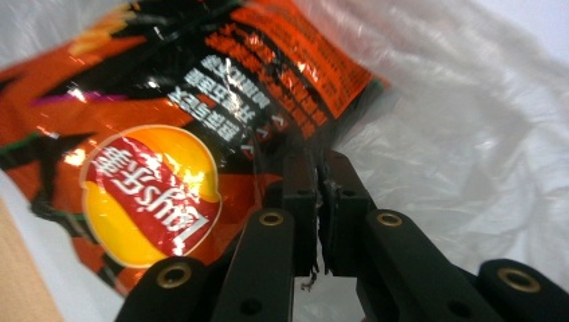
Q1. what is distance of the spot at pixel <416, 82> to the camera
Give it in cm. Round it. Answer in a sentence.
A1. The z-distance from the camera to the spot at pixel <416, 82> is 20 cm.

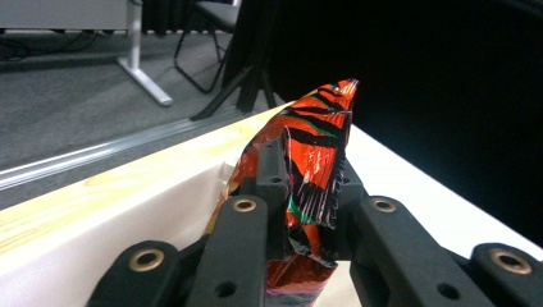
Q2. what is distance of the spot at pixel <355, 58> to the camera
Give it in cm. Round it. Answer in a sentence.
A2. The z-distance from the camera to the spot at pixel <355, 58> is 128 cm.

